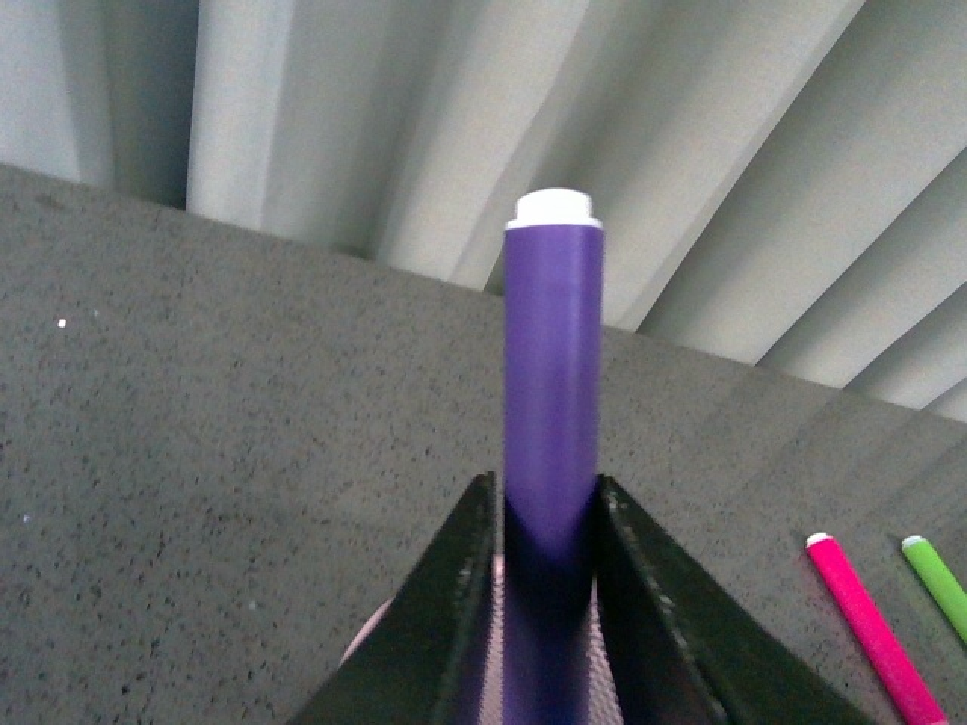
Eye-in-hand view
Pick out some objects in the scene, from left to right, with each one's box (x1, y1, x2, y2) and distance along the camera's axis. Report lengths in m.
pink marker: [807, 533, 949, 725], 0.309 m
green marker: [902, 535, 967, 643], 0.387 m

